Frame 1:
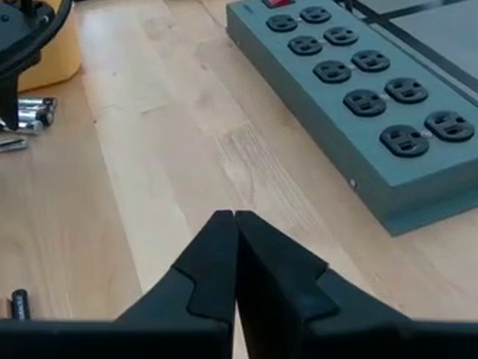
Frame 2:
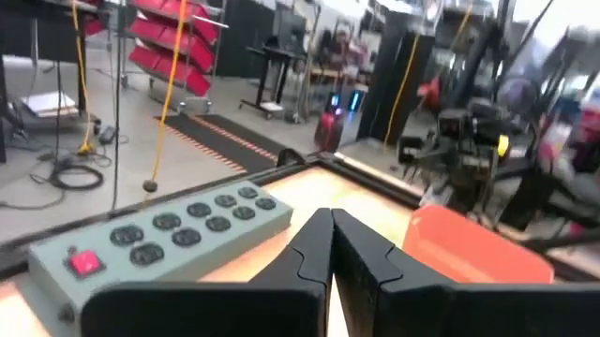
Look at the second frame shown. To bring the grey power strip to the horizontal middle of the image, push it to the right.
